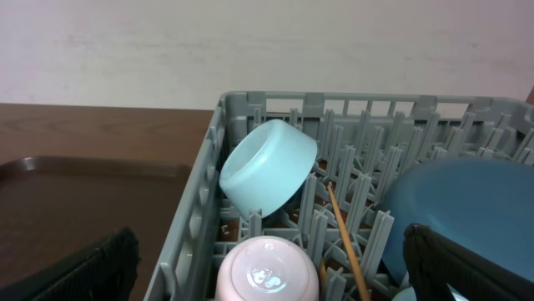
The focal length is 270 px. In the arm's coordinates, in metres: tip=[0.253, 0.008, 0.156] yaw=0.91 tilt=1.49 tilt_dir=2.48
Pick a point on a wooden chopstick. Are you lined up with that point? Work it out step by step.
Wooden chopstick: at (353, 259)
Going straight down, the gripper lands: below the image
Error right in the image ~ 0.085 m
Error up in the image ~ 0.109 m
Image right, in the arm's axes = (cos(yaw), sin(yaw)) = (cos(0.91), sin(0.91)) = (0.614, 0.790)
Image up, in the arm's axes = (-sin(yaw), cos(yaw)) = (-0.790, 0.614)
Move = error right * image right + error up * image up = 0.085 * (0.614, 0.790) + 0.109 * (-0.790, 0.614) = (-0.034, 0.134) m
Target = tip + move = (0.253, 0.008) + (-0.034, 0.134) = (0.219, 0.142) m
Distance to move = sqrt((-0.034)**2 + 0.134**2) = 0.138 m
Lined up (within 0.02 m)? 0.138 >= 0.02, so no
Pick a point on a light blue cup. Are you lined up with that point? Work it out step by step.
Light blue cup: at (269, 161)
Going straight down, the gripper lands: below the image
Error right in the image ~ 0.004 m
Error up in the image ~ 0.148 m
Image right, in the arm's axes = (cos(yaw), sin(yaw)) = (cos(0.91), sin(0.91)) = (0.614, 0.790)
Image up, in the arm's axes = (-sin(yaw), cos(yaw)) = (-0.790, 0.614)
Move = error right * image right + error up * image up = 0.004 * (0.614, 0.790) + 0.148 * (-0.790, 0.614) = (-0.114, 0.094) m
Target = tip + move = (0.253, 0.008) + (-0.114, 0.094) = (0.139, 0.102) m
Distance to move = sqrt((-0.114)**2 + 0.094**2) = 0.148 m
Lined up (within 0.02 m)? 0.148 >= 0.02, so no
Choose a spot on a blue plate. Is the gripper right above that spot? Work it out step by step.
Blue plate: at (465, 196)
Going straight down, the gripper lands: below the image
Error right in the image ~ 0.170 m
Error up in the image ~ 0.114 m
Image right, in the arm's axes = (cos(yaw), sin(yaw)) = (cos(0.91), sin(0.91)) = (0.614, 0.790)
Image up, in the arm's axes = (-sin(yaw), cos(yaw)) = (-0.790, 0.614)
Move = error right * image right + error up * image up = 0.170 * (0.614, 0.790) + 0.114 * (-0.790, 0.614) = (0.014, 0.204) m
Target = tip + move = (0.253, 0.008) + (0.014, 0.204) = (0.267, 0.212) m
Distance to move = sqrt(0.014**2 + 0.204**2) = 0.204 m
Lined up (within 0.02 m)? 0.204 >= 0.02, so no
